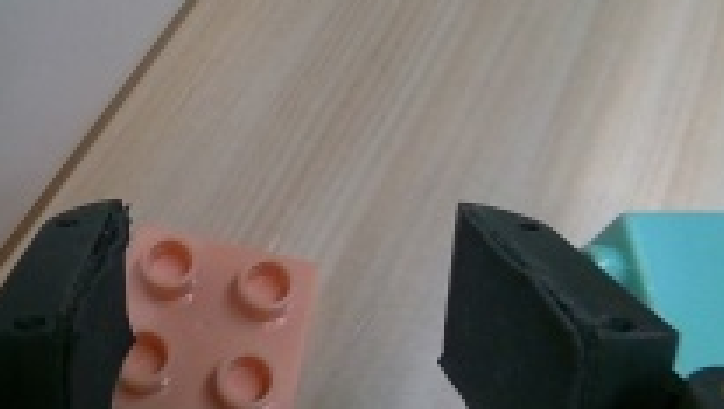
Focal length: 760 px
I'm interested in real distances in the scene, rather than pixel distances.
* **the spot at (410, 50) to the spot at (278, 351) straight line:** 8.8 centimetres
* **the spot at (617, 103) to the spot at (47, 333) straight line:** 15.0 centimetres
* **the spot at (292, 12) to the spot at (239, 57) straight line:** 1.9 centimetres
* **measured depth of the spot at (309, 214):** 15.4 centimetres
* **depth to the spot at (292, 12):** 17.9 centimetres
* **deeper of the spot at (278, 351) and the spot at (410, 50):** The spot at (410, 50)
